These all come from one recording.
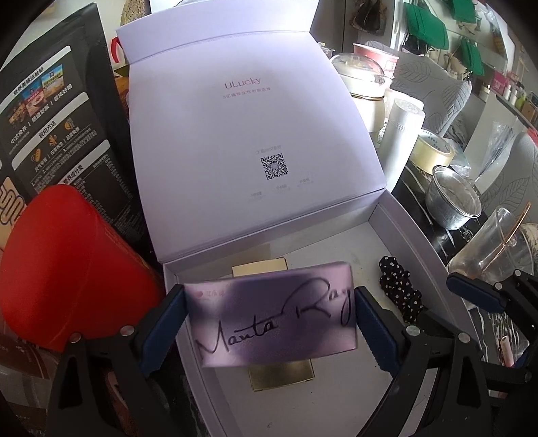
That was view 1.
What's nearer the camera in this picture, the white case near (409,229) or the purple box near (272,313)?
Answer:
The purple box
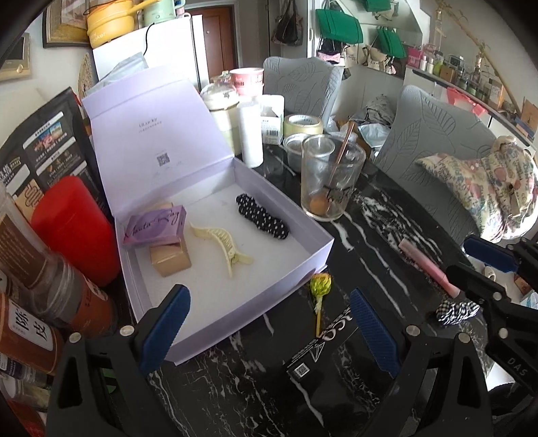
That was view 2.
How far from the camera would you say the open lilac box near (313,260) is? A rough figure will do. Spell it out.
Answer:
Eight inches
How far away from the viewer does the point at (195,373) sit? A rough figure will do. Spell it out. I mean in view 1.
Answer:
Four inches
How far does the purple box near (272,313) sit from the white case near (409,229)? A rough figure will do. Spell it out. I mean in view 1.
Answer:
Six inches
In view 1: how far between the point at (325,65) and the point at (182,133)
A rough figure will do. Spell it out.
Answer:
Seven inches
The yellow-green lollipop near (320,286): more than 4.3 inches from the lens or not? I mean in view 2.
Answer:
Yes
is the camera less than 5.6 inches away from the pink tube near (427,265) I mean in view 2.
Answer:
No
